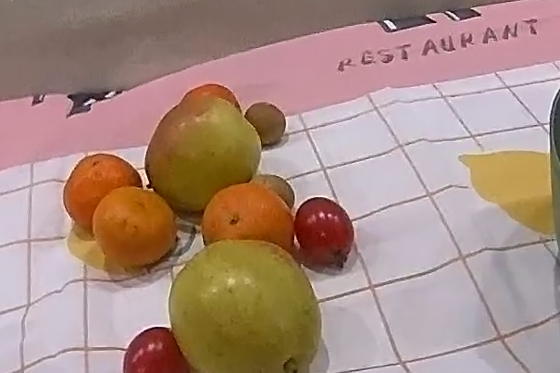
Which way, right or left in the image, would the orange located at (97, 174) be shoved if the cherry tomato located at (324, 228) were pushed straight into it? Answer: left
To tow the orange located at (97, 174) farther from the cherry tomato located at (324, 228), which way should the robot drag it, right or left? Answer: left
